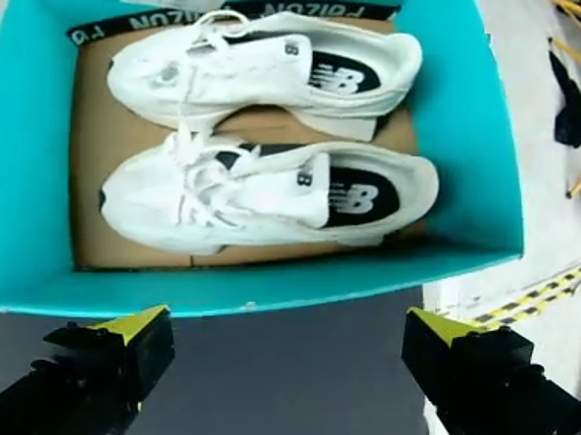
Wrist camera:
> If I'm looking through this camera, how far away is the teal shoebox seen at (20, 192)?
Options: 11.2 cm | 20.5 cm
20.5 cm
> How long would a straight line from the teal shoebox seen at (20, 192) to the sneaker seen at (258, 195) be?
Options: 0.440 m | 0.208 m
0.208 m
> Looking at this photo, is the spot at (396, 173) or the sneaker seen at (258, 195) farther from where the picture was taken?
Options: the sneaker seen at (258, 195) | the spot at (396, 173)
the spot at (396, 173)
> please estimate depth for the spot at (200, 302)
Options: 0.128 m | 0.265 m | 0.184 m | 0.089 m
0.184 m
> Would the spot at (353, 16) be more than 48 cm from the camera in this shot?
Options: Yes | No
No
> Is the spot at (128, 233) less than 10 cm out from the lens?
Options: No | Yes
No
